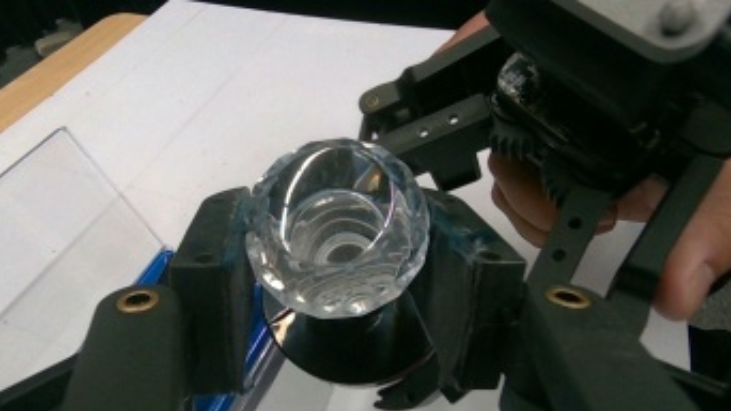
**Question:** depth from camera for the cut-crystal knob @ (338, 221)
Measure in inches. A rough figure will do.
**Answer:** 4 inches

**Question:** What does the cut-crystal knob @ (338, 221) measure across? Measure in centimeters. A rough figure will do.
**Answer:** 4 centimeters

